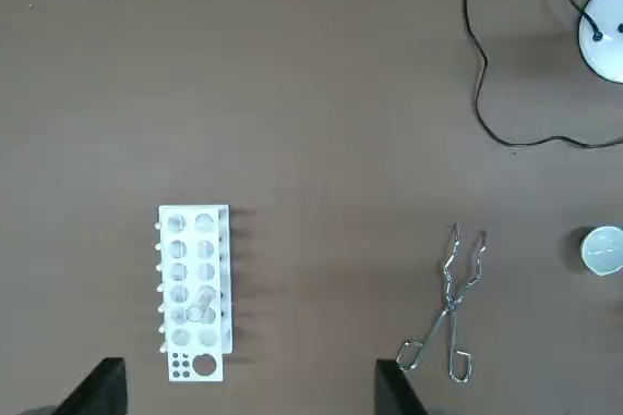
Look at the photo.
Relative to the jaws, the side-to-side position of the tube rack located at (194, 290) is 9.9 centimeters left.
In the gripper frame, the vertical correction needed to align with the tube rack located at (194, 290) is 7.3 centimeters down.
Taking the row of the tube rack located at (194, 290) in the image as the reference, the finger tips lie below it.
